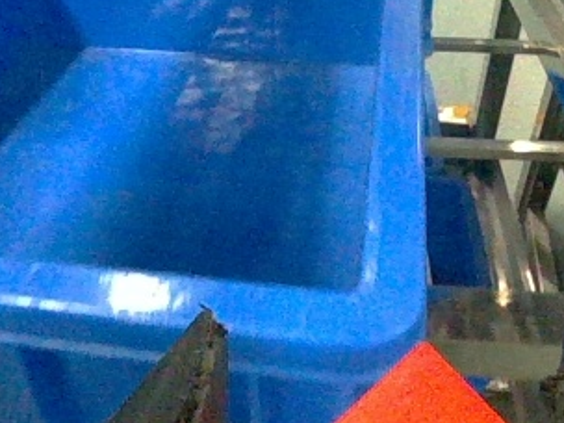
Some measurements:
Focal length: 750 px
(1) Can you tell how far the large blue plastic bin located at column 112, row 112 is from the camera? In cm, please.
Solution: 59.0 centimetres.
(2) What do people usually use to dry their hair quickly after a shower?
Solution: A hair dryer
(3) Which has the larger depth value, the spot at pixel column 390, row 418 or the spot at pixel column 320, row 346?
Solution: The spot at pixel column 320, row 346.
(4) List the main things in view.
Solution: Blue bin, metal bars, red-orange object, dark pointed object
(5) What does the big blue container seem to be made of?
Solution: Plastic
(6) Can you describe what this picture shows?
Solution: A grainy close-up looks down into a big, smooth-sided container with shiny rails beside it and a bright red-orange shape at the bottom edge.
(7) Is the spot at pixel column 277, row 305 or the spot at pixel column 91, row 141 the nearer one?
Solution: The spot at pixel column 277, row 305.
